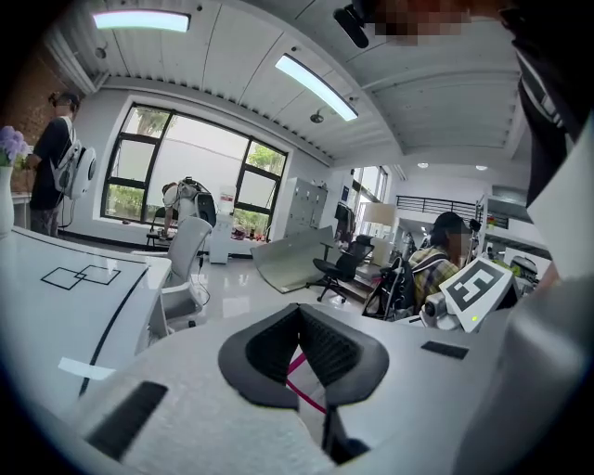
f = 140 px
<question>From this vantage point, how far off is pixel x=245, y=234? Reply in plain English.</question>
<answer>Measured from the camera, pixel x=245, y=234 is 2.795 meters away.</answer>
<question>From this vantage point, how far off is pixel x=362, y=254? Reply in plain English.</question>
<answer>Measured from the camera, pixel x=362, y=254 is 1.976 meters away.</answer>
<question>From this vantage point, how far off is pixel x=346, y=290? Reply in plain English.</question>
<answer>Measured from the camera, pixel x=346, y=290 is 2.150 meters away.</answer>
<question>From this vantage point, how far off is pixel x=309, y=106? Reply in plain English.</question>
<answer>Measured from the camera, pixel x=309, y=106 is 1.796 meters away.</answer>
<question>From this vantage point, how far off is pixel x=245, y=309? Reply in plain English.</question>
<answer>Measured from the camera, pixel x=245, y=309 is 1.297 meters away.</answer>
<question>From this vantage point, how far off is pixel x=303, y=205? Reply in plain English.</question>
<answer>Measured from the camera, pixel x=303, y=205 is 2.878 meters away.</answer>
